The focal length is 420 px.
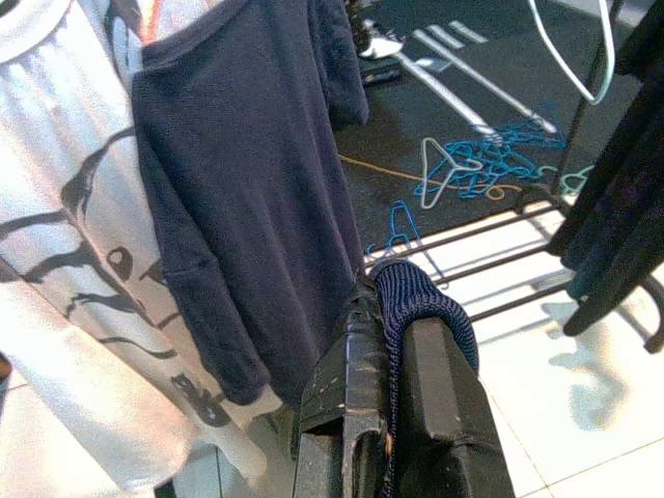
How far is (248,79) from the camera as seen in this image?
321 millimetres

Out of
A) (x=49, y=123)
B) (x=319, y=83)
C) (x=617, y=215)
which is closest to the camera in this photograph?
(x=49, y=123)

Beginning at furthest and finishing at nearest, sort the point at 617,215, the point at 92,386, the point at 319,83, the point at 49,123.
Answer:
the point at 617,215, the point at 319,83, the point at 92,386, the point at 49,123

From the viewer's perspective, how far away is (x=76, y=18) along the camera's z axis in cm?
26.0

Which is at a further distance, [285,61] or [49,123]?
[285,61]

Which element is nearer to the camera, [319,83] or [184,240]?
[184,240]

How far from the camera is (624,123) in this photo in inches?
26.22

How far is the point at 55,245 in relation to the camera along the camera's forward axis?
0.936 feet

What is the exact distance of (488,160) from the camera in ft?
4.255

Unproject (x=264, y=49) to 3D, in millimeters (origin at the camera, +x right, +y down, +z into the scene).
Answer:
(-56, -154, 329)

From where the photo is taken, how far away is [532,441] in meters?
0.773

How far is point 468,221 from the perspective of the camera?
1141mm

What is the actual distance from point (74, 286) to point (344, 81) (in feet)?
1.115

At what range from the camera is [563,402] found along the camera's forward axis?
815 millimetres

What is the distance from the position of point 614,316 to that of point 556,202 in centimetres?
28.3

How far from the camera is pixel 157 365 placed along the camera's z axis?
1.237ft

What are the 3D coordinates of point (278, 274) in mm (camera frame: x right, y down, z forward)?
(-52, 24, 383)

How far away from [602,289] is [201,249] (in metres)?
0.754

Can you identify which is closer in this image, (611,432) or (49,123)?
(49,123)

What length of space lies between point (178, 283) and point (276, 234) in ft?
0.352

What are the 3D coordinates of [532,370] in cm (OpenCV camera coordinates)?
(40.1, 25.1, 86.1)

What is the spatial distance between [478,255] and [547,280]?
0.545ft

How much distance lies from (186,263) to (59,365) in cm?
11.9
